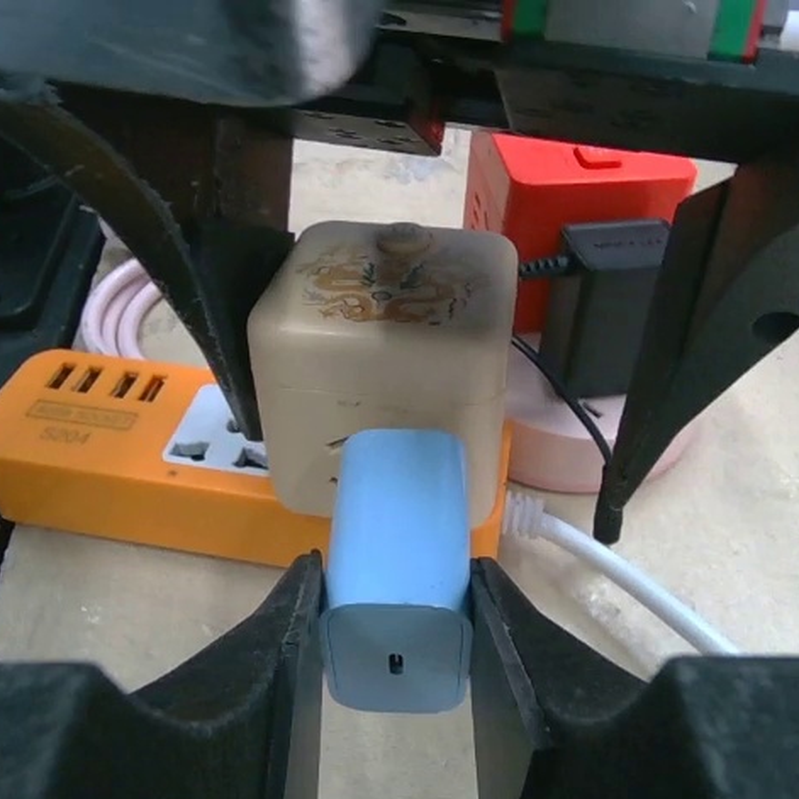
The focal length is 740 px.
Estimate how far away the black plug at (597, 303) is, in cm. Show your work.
Actual span ≈ 5.3 cm
Endpoints: (592, 222), (604, 395)
Span in the image = √((604 - 592)² + (395 - 222)²) = 173 px
Distance = focal length · actual span / span in the image = 740 · 5.3 / 173 = 22.7 cm
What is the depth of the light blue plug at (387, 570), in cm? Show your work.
Actual span ≈ 2.5 cm
Endpoints: (324, 570), (469, 570)
Span in the image = 469 - 324 = 145 px
Distance = focal length · actual span / span in the image = 740 · 2.5 / 145 = 12.8 cm
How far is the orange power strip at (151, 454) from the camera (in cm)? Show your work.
Actual span ≈ 5.5 cm
Endpoints: (137, 541), (167, 366)
Span in the image = √((167 - 137)² + (541 - 366)²) = 178 px
Distance = focal length · actual span / span in the image = 740 · 5.5 / 178 = 22.9 cm
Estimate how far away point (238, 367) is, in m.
0.174
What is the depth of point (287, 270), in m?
0.159
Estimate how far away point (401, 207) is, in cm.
36.1
